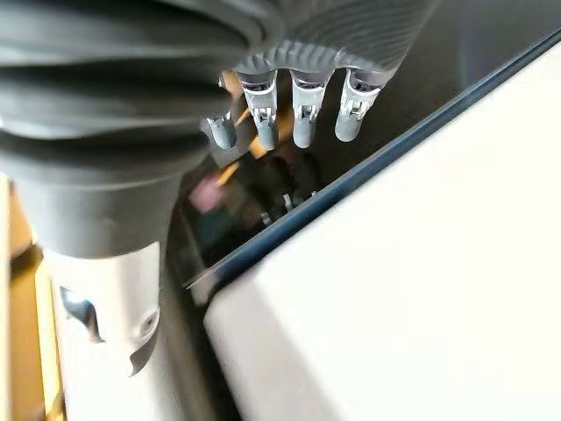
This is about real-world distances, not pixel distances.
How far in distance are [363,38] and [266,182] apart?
0.131 m

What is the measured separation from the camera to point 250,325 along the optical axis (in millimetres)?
149

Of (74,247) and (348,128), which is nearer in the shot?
(74,247)

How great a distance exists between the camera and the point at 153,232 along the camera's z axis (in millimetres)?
66

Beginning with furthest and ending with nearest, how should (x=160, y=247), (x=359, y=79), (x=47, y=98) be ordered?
(x=359, y=79) → (x=160, y=247) → (x=47, y=98)

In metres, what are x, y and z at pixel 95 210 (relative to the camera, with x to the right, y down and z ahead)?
(-0.035, -0.003, 0.056)

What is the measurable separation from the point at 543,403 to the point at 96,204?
176 mm

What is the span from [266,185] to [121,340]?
0.465 ft

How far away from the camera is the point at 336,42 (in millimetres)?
72

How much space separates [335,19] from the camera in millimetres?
62

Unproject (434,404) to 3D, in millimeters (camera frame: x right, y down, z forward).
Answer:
(72, 78, 120)

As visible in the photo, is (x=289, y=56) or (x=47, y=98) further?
(x=289, y=56)

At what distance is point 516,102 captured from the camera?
0.533 ft

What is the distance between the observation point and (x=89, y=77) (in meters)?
0.043

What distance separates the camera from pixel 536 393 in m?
0.114

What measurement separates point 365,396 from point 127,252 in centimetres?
12.6

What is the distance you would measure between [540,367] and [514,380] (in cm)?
1.3

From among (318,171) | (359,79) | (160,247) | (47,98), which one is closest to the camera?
(47,98)

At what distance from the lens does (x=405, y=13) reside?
0.066 m

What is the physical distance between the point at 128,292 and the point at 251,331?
0.092 metres

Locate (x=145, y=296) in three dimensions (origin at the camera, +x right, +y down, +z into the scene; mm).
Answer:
(-32, 19, 73)

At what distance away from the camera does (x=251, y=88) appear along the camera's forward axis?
13.3cm
